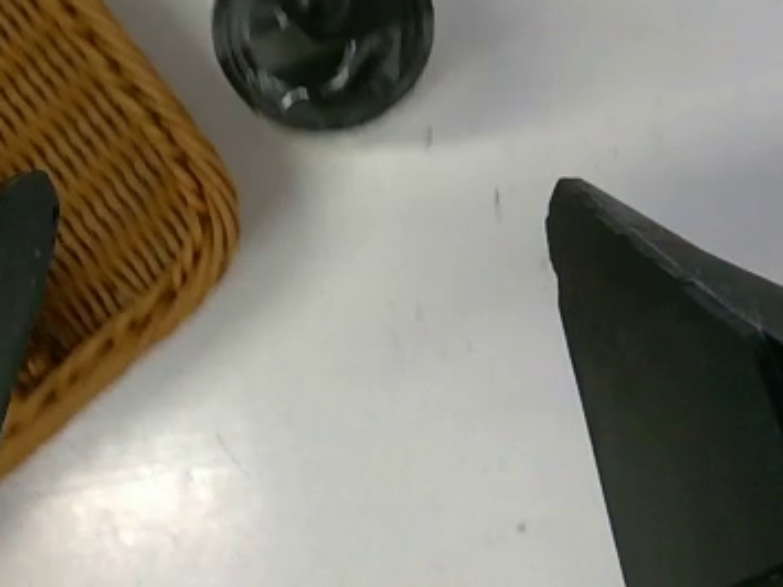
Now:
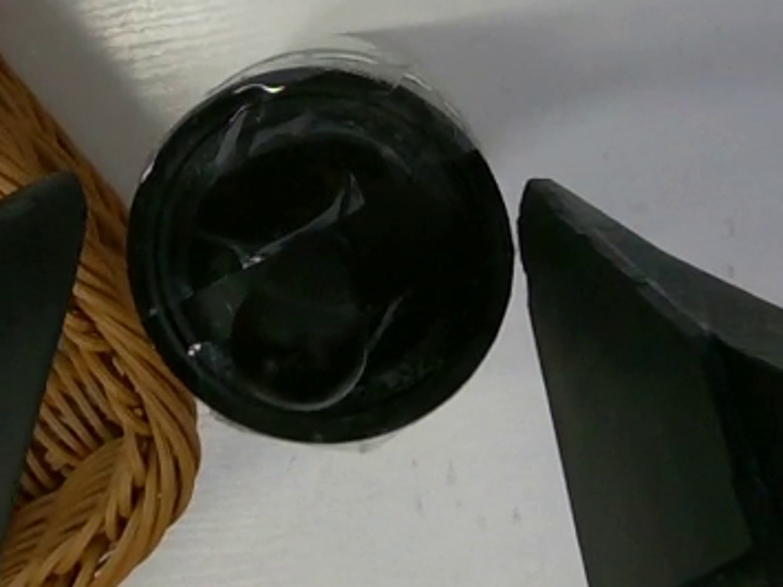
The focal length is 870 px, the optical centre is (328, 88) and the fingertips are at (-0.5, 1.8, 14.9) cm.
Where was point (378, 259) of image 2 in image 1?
[357, 14]
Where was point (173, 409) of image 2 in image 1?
[224, 193]
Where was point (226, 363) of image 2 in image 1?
[272, 83]
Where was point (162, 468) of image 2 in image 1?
[214, 235]
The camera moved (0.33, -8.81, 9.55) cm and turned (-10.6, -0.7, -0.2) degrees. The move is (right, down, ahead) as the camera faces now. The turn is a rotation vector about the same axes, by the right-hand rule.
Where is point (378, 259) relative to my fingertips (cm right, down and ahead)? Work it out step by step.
Match in image 1: (357, 14)
Lens distortion: small
Corrected for the turn = (357, 14) rotated by (10.6, 0.7, 0.2) degrees = (369, -153)
Disparity in y = -153 - 259 = -412 px
Pixels from centre = -153 - 88 = -241 px
Depth = (focal length * move down - pixels from centre * move ahead) / disparity = (870 * (-8.81) - (-241) * 9.55) / (-412) = (-7664.7 - (-2301.55)) / (-412) = -5363.15 / (-412) = 13.0 cm
Right of the camera = (x - centre x) * depth / focal length = (378 - 328) * 13.0 / 870 = 0.7 cm
Down from the camera = (y - centre y) * depth / focal length = (259 - 88) * 13.0 / 870 = 2.6 cm
Offset = (right, down, depth) - fingertips = (0.7, 2.6, 13.0) - (-0.5, 1.8, 14.9) = (1.2, 0.8, -1.9) cm
Would closing now pinch that exact spot? maybe
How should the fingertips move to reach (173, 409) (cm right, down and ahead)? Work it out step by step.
Match in image 1: (224, 193)
Lens distortion: small
Corrected for the turn = (224, 193) rotated by (10.6, 0.7, 0.2) degrees = (235, 31)
Disparity in y = 31 - 409 = -378 px
Pixels from centre = 31 - 88 = -57 px
Depth = (focal length * move down - pixels from centre * move ahead) / disparity = (870 * (-8.81) - (-57) * 9.55) / (-378) = (-7664.7 - (-544.35)) / (-378) = -7120.35 / (-378) = 18.8 cm
Right of the camera = (x - centre x) * depth / focal length = (173 - 328) * 18.8 / 870 = -3.3 cm
Down from the camera = (y - centre y) * depth / focal length = (409 - 88) * 18.8 / 870 = 6.9 cm
Offset = (right, down, depth) - fingertips = (-3.3, 6.9, 18.8) - (-0.5, 1.8, 14.9) = (-2.8, 5.1, 3.9) cm
Would closing now pinch that exact spot? no
